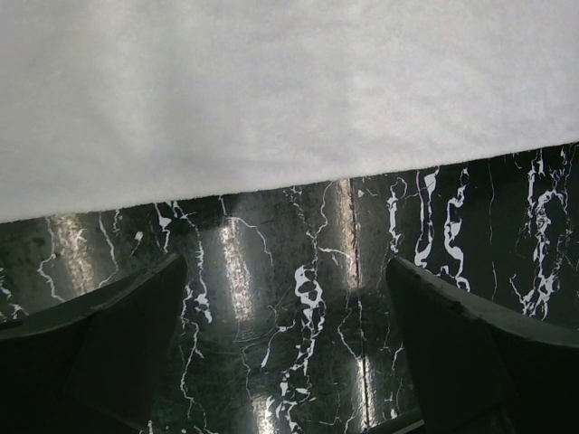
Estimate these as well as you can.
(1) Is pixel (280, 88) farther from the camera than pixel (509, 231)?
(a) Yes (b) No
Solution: b
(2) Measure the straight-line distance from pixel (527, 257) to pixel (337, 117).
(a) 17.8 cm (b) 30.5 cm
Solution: b
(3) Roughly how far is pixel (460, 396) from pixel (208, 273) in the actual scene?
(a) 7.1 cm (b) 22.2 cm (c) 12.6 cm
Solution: b
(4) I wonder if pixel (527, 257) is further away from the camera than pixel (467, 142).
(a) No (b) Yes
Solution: b
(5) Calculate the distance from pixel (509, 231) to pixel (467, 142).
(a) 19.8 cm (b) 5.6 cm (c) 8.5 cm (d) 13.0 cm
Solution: d
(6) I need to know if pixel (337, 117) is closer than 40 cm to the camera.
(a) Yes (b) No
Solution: a
